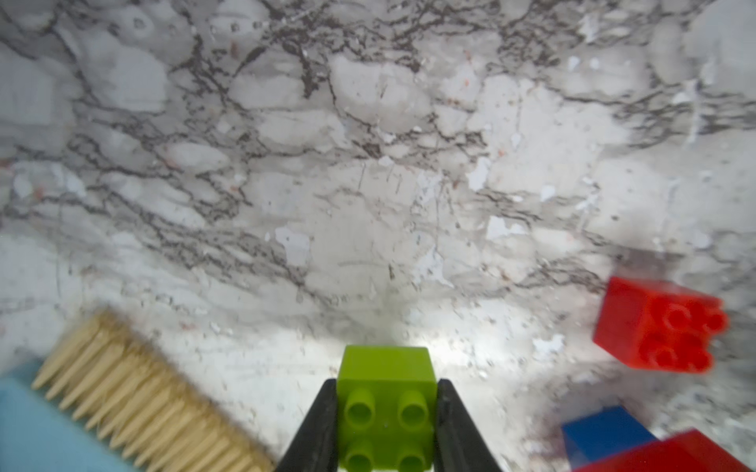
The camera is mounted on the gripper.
> If the blue brick at pixel (x=604, y=432) is pushed straight away from the lime lego brick at pixel (x=387, y=409), which way does the blue brick at pixel (x=604, y=432) slide in the image, right or left?
Right.
> If I put my fingers on the right side of the blue brick at pixel (x=604, y=432), from the camera's view, are they between the blue brick at pixel (x=604, y=432) and the lime lego brick at pixel (x=387, y=409)?
No.
> Which would a lidar pulse from the camera bounce back from sooner: the lime lego brick at pixel (x=387, y=409) or the blue brick at pixel (x=604, y=432)?
The lime lego brick.
